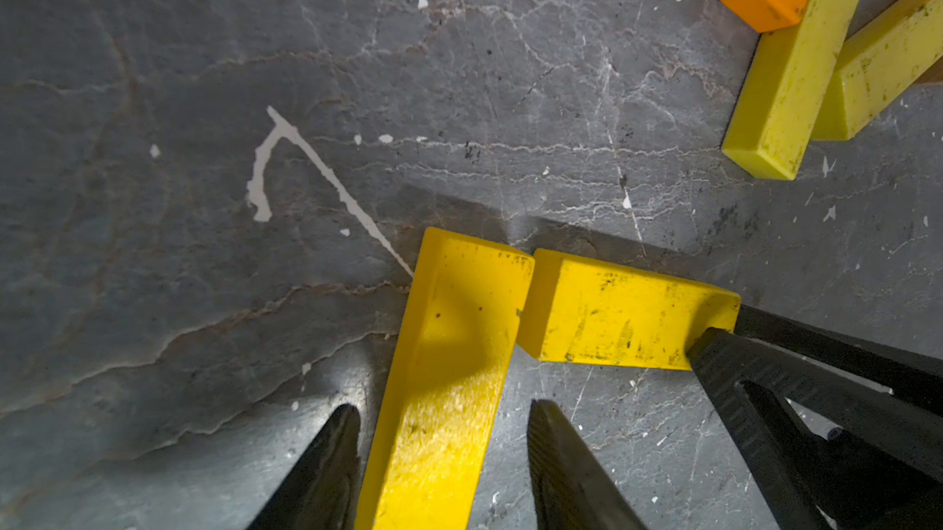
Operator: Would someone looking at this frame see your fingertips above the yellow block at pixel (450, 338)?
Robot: No.
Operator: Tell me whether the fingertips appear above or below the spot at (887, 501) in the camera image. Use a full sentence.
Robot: The fingertips appear above the spot at (887, 501) in the camera image.
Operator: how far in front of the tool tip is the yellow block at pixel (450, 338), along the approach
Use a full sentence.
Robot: Ignoring sideways offset, the yellow block at pixel (450, 338) is ahead of the fingertips along the tool axis by 14 mm.
